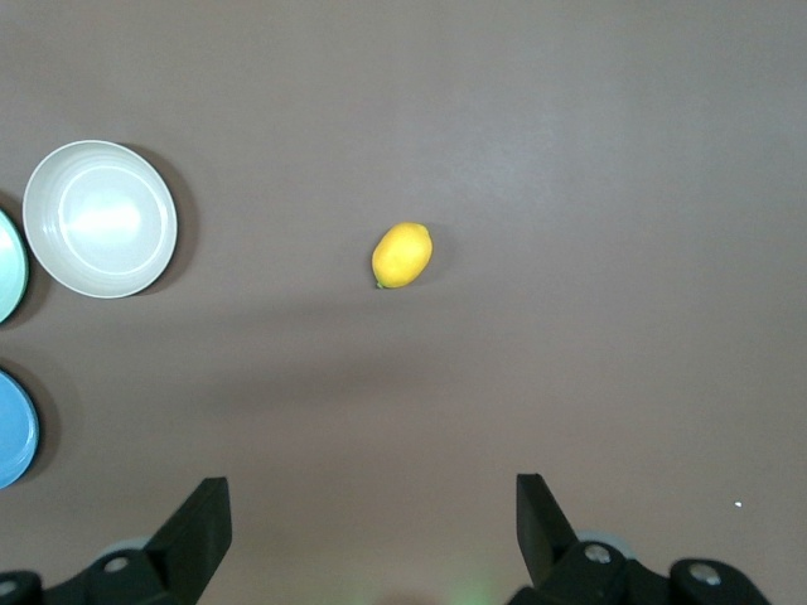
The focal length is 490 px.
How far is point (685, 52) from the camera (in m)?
0.583
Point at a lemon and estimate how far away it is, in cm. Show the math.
Location: (401, 255)
Opposite edges: (377, 279), (427, 229)
Size in pixels = √((427 - 377)² + (279 - 229)²) = 71 px
Physical size ≈ 8.5 cm
Depth = focal length × physical size / size in pixels = 490 × 8.5 / 71 = 58.7 cm
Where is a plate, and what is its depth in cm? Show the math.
Location: (98, 213)
Opposite edges: (99, 141), (99, 296)
Size in pixels = 296 - 141 = 155 px
Physical size ≈ 19.9 cm
Depth = focal length × physical size / size in pixels = 490 × 19.9 / 155 = 62.9 cm
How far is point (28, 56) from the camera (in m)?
0.611
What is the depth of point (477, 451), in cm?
67.7
